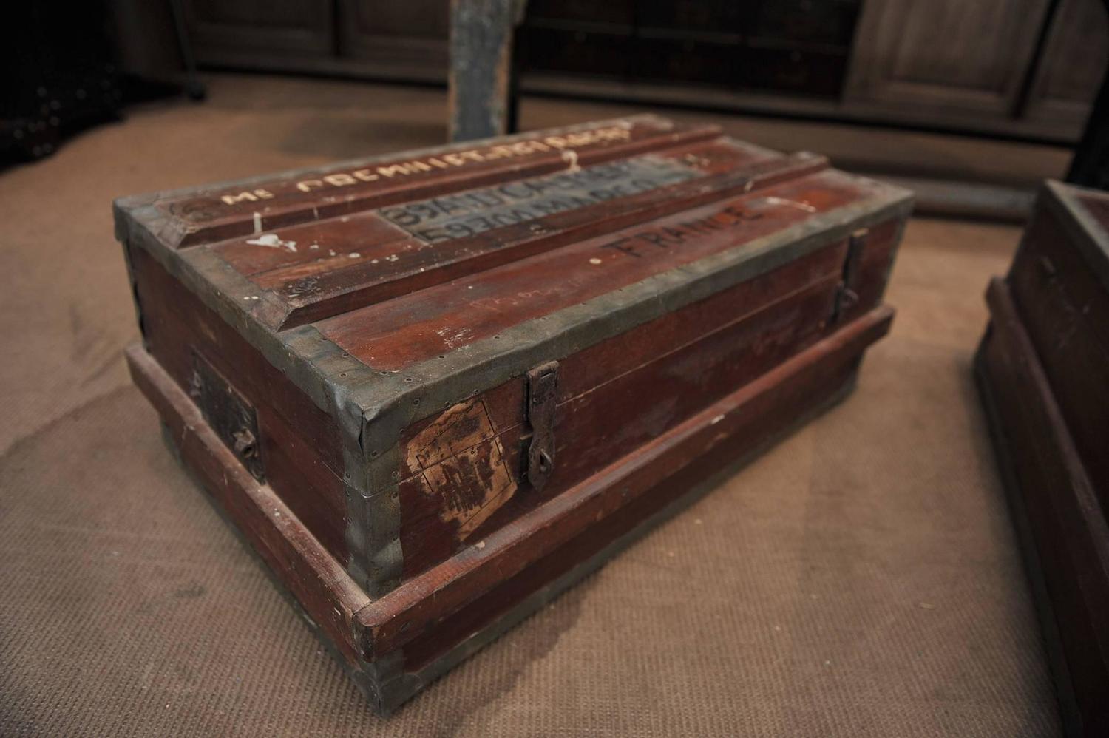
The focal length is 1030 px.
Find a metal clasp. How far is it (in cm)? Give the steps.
Position in the image: (541, 423)
Edge pixels: (539, 489), (543, 364)
Apparent size = sqrt((543 - 539)^2 + (489 - 364)^2) = 125 px
Real size: about 14.5 cm
Depth = focal length * real size / apparent size = 1030 * 14.5 / 125 = 119.5 cm
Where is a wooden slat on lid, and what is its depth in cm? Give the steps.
Position in the image: (509, 239)
Edge pixels: (261, 284), (824, 160)
Apparent size = sqrt((824 - 261)^2 + (284 - 160)^2) = 576 px
Real size: about 76.5 cm
Depth = focal length * real size / apparent size = 1030 * 76.5 / 576 = 136.8 cm
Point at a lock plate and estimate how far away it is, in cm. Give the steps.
Position in the image: (228, 414)
Edge pixels: (192, 352), (265, 480)
Apparent size = sqrt((265 - 192)^2 + (480 - 352)^2) = 147 px
Real size: about 18.5 cm
Depth = focal length * real size / apparent size = 1030 * 18.5 / 147 = 129.6 cm
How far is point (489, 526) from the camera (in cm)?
122.2
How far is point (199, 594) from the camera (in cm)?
137.4
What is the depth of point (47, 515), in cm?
147.8
